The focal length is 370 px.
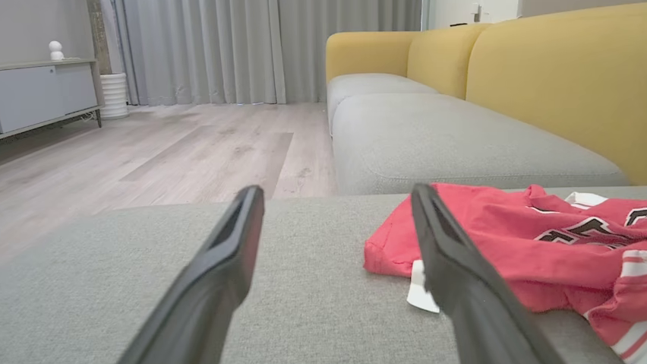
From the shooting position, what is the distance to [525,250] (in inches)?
10.65

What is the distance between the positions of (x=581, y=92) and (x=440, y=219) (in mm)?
1068

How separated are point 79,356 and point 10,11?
3.022 metres

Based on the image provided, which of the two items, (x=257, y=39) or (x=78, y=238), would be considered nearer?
(x=78, y=238)

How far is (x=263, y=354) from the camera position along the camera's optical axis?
0.257 metres

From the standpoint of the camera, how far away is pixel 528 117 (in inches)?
45.63

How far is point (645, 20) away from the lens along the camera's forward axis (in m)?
0.745

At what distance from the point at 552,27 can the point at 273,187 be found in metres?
1.149

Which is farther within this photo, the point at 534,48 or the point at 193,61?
the point at 193,61

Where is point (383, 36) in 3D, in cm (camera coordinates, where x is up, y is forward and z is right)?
(111.8, 280.3, 46.5)

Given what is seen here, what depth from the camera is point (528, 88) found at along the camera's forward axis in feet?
3.816

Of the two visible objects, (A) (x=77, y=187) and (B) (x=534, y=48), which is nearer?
(B) (x=534, y=48)

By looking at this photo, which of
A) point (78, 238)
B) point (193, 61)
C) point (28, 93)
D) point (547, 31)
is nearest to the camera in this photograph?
point (78, 238)

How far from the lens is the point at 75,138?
2476mm

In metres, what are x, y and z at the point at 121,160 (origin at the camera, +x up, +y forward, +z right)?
(0.113, 1.968, -1.060)

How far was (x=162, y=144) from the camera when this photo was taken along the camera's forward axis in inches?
90.11

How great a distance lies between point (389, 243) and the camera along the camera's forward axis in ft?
1.180

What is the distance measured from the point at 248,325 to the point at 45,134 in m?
2.986

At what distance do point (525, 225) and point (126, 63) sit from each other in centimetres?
409.5

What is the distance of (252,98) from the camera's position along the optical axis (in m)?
3.725

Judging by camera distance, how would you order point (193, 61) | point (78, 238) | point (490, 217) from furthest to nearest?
1. point (193, 61)
2. point (78, 238)
3. point (490, 217)

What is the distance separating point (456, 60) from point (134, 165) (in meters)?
1.677

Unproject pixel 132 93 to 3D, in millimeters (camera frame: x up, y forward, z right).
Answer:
(884, 3721, -1908)
